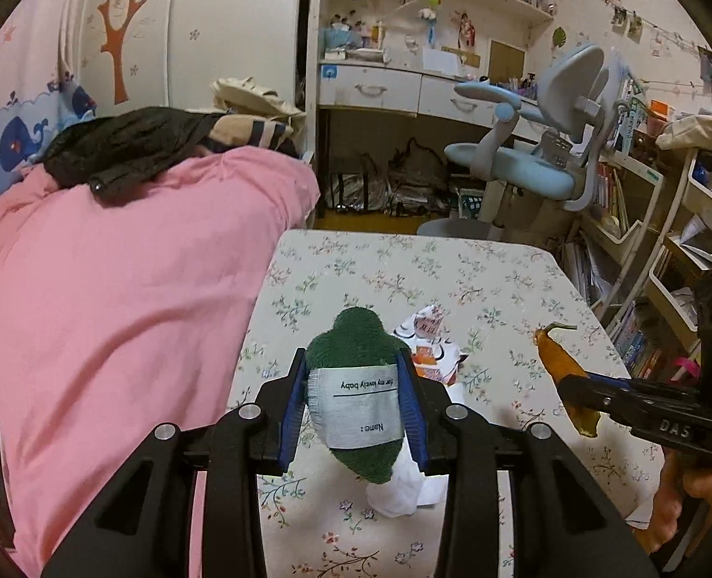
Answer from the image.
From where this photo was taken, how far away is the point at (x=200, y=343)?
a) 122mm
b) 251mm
b) 251mm
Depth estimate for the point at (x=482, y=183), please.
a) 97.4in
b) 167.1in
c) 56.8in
c) 56.8in
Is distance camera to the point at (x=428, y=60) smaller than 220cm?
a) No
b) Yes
b) Yes
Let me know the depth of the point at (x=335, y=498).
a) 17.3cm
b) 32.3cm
a) 17.3cm
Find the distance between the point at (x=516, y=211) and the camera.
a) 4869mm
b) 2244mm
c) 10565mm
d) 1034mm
d) 1034mm
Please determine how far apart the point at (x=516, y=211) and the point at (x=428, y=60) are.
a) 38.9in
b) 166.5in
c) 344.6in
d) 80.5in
a) 38.9in
